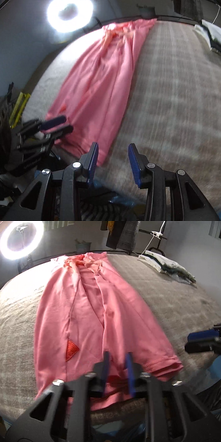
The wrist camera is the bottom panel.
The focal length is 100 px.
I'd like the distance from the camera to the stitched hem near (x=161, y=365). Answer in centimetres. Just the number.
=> 12.8
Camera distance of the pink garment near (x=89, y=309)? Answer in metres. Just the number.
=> 0.182
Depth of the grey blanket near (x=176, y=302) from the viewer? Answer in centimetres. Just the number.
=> 24.5
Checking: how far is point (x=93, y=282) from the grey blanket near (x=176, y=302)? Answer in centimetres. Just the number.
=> 23.5
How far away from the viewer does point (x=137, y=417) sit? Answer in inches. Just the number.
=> 3.7
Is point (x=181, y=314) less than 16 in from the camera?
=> yes
